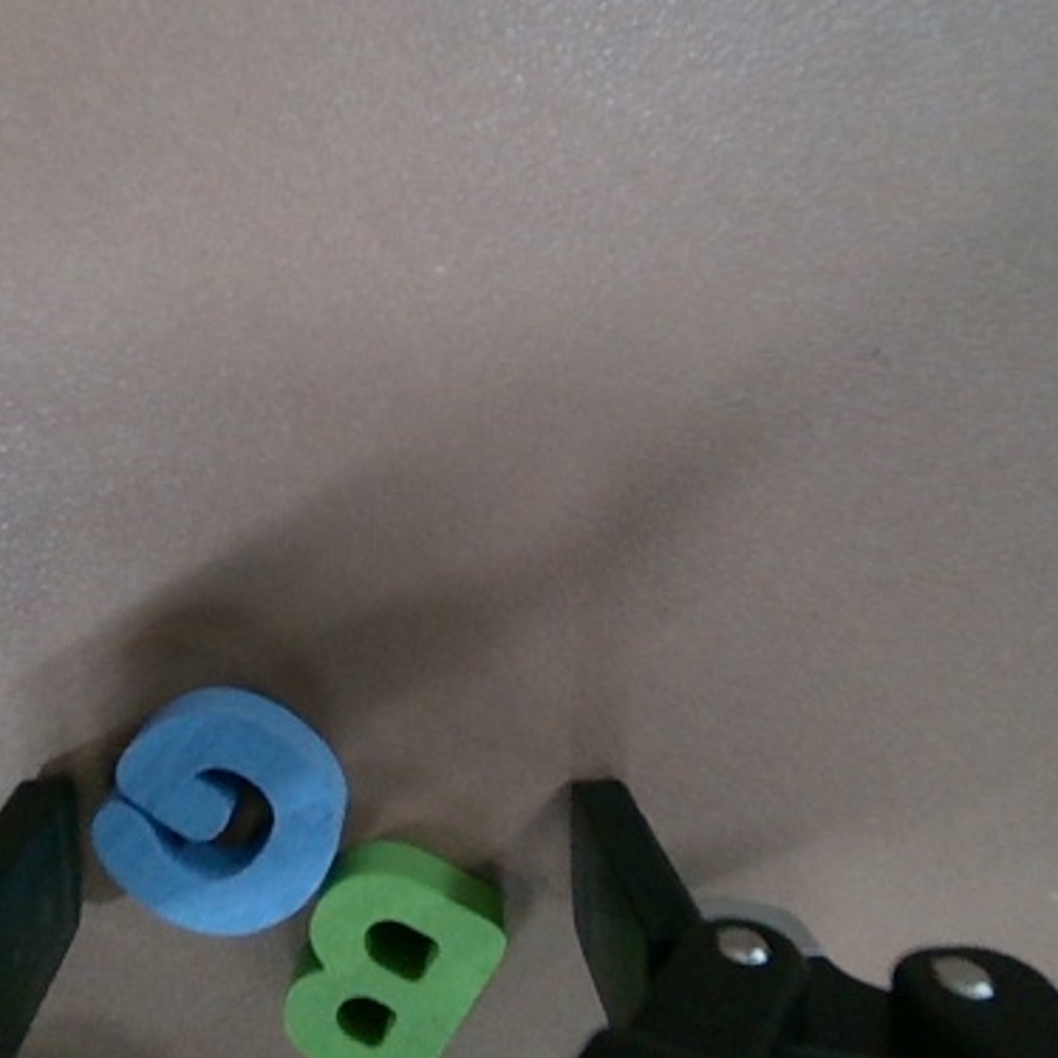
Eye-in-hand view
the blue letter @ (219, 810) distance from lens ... 6 inches
